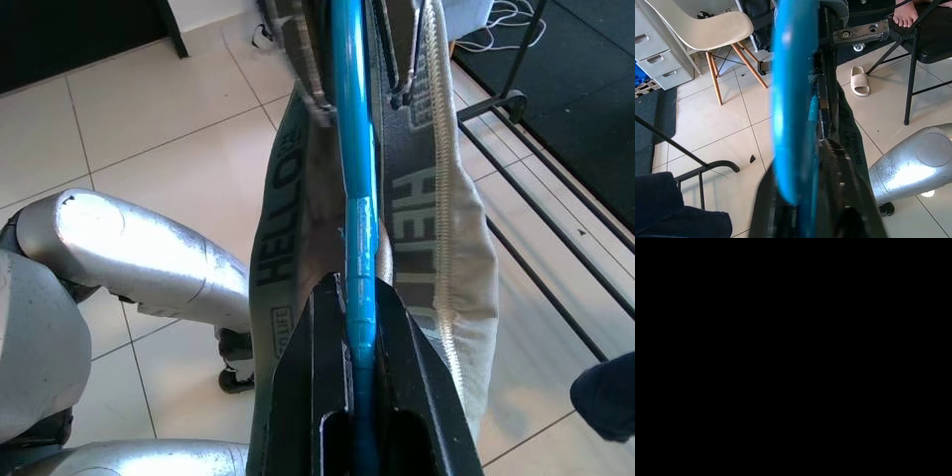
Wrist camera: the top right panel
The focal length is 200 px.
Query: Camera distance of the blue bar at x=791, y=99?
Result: 2.5in
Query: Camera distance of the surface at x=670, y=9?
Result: 38.6in
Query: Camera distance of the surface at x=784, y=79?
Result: 2.5in
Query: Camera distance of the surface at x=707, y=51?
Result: 47.7in
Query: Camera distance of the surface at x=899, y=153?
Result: 13.6in
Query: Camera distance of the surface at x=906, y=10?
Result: 34.1in
